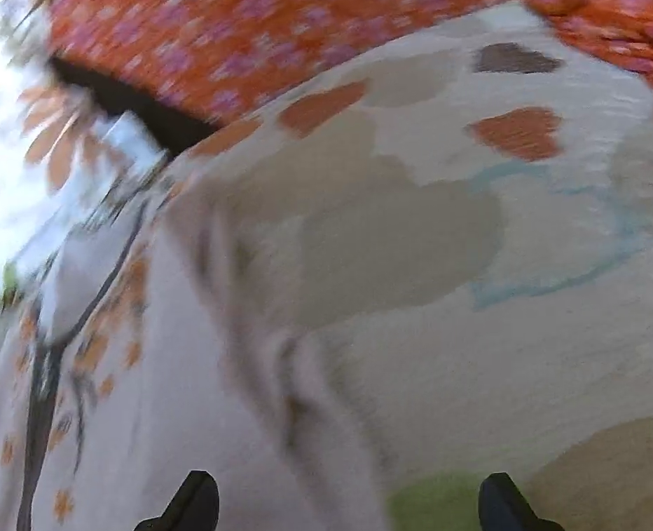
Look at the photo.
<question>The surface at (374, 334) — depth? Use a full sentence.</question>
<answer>The surface at (374, 334) has a depth from the camera of 171 millimeters.</answer>
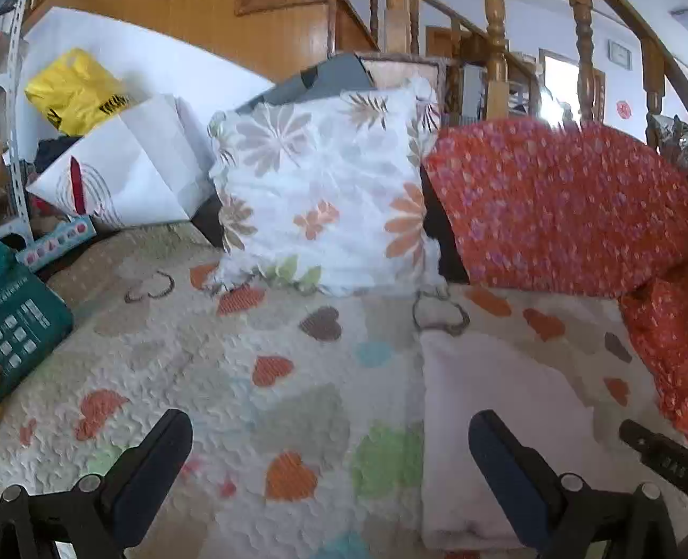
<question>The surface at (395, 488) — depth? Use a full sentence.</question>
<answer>The surface at (395, 488) has a depth from the camera of 265 millimeters.</answer>
